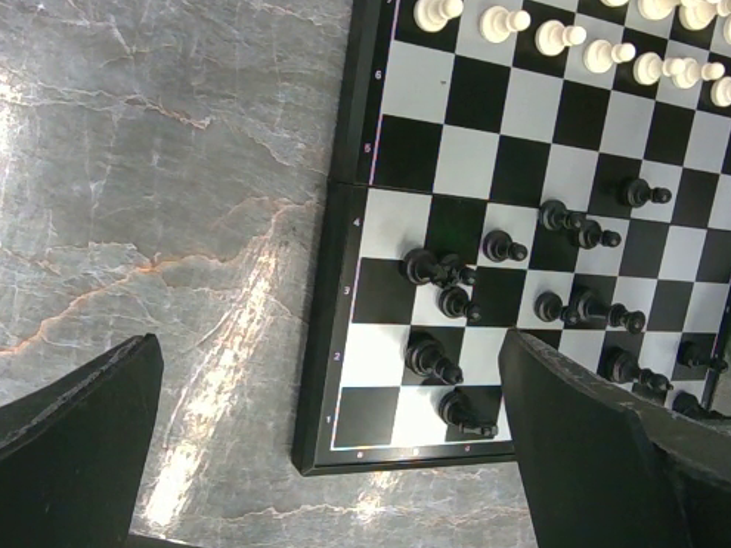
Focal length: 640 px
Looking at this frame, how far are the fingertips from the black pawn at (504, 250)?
18.5 centimeters
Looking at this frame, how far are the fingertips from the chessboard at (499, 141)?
19.5 centimeters
